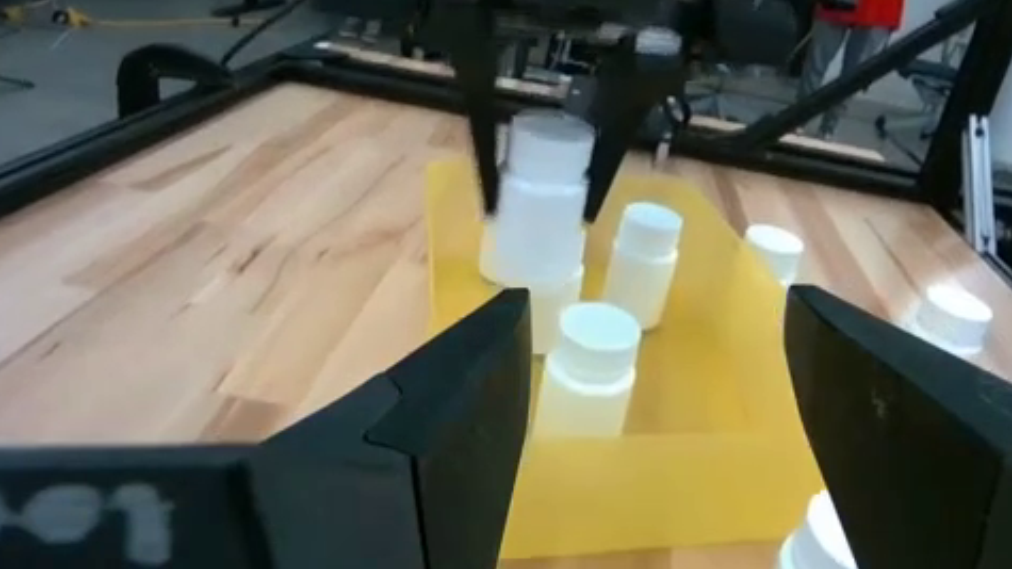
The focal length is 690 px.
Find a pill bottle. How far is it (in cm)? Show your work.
Location: (542, 203)
Edge pixels: (498, 196), (583, 204)
Apparent span = sqrt((583 - 498)^2 + (204 - 196)^2) = 85 px
Physical span ≈ 3.6 cm
Distance = focal length * physical span / apparent span = 690 * 3.6 / 85 = 29.2 cm
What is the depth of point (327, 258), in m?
0.43
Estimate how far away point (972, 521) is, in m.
0.06
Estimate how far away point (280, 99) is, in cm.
67.8
